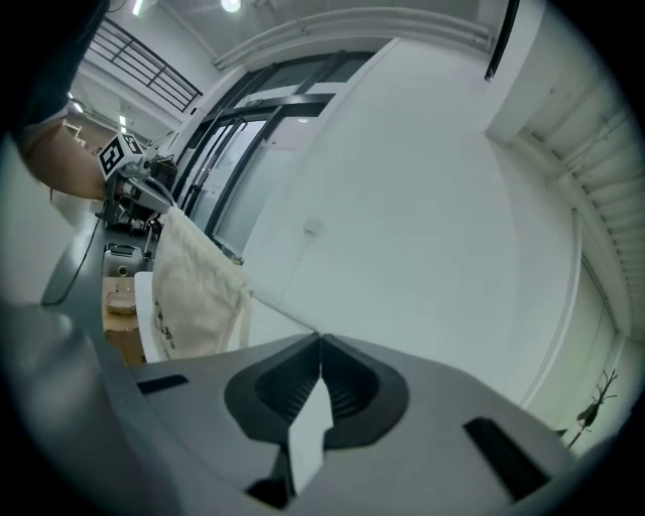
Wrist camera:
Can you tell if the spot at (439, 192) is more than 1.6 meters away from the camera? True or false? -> false
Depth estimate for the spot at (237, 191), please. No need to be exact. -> 1.60 meters
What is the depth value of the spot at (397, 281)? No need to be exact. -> 0.71 meters
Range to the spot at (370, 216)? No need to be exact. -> 0.78 meters
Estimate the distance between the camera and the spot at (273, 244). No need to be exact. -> 0.92 meters
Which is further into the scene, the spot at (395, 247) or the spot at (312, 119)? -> the spot at (312, 119)
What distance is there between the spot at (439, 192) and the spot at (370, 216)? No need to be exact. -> 0.43 meters
